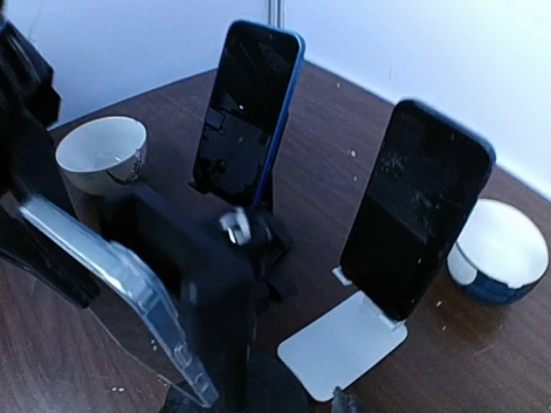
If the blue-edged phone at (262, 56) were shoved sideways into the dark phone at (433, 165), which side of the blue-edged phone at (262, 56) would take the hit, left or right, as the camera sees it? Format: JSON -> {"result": "right"}
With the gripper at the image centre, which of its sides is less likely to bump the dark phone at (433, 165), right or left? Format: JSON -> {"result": "left"}
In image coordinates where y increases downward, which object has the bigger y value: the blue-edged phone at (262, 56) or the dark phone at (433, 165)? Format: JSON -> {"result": "the dark phone"}
